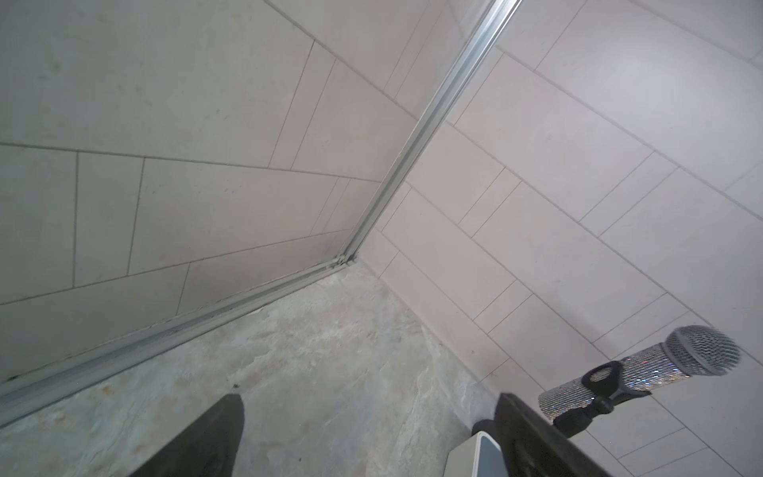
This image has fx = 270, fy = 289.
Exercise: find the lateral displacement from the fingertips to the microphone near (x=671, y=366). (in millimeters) Best guess: 337 mm to the right.
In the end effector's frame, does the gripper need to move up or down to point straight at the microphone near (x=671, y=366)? The gripper should go down.
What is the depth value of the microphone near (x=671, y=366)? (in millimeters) The microphone near (x=671, y=366) sits about 297 mm away.
